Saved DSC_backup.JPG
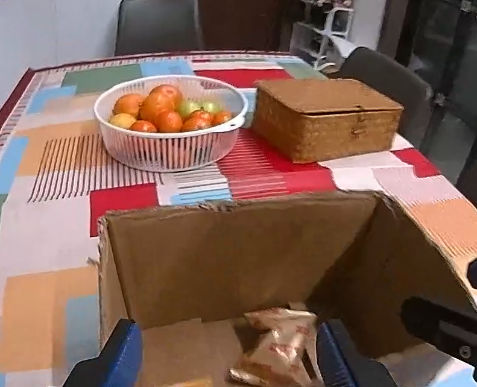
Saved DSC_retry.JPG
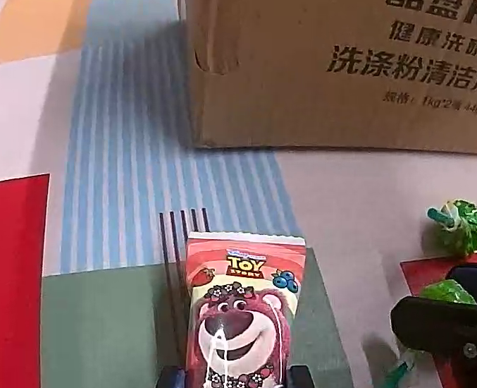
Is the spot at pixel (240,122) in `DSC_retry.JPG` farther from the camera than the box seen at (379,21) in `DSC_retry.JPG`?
Yes.
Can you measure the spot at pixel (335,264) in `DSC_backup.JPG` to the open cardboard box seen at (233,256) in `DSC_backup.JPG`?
About 105 millimeters, straight-line.
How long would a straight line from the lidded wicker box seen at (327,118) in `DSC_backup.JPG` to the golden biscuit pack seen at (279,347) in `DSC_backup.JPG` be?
393 millimeters
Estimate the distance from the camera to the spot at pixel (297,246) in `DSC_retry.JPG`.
Roughly 141 millimeters from the viewpoint.
